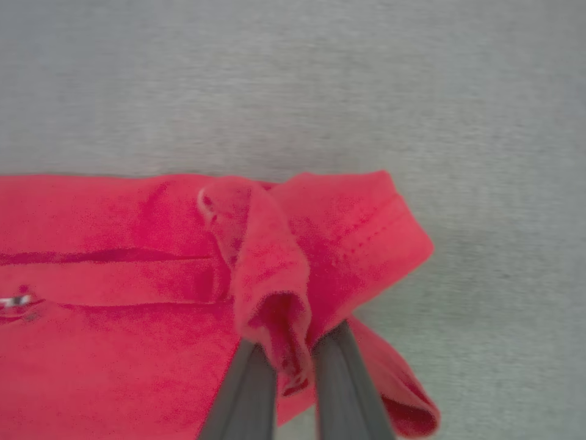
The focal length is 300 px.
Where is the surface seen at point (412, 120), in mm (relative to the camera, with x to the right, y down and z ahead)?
(66, -54, 164)

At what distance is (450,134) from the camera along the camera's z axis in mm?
163

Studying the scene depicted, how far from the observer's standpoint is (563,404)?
0.476ft

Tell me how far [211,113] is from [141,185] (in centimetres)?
5.6

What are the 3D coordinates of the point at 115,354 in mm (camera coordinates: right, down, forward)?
(-88, 67, 147)

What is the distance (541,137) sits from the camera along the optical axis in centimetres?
16.0

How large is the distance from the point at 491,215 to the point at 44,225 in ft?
0.762

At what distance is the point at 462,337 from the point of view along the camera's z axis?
150mm

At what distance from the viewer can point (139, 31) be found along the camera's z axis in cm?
18.4

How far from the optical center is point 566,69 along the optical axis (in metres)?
0.166

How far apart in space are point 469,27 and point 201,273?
0.670 feet

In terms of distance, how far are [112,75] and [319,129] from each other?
131 millimetres

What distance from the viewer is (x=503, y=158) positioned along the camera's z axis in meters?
0.160

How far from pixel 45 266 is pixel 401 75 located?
215mm

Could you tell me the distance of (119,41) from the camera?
18.3 cm

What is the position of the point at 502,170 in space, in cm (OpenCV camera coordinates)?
(11.1, -2.6, 15.9)

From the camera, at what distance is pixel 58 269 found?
147 millimetres

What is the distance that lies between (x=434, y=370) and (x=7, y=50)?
1.069 feet
